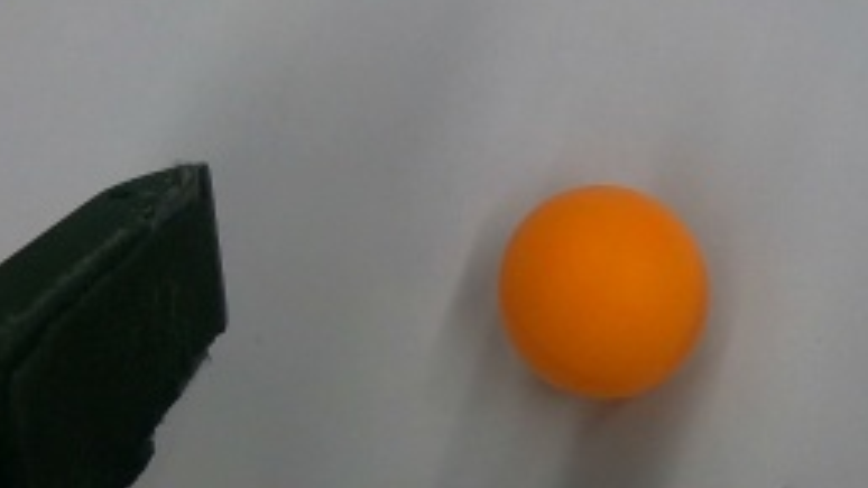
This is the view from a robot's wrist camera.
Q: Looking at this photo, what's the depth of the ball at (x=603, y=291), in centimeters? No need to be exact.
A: Maybe 13 cm.
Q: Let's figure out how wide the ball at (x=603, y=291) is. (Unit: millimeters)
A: My estimate is 39 mm.
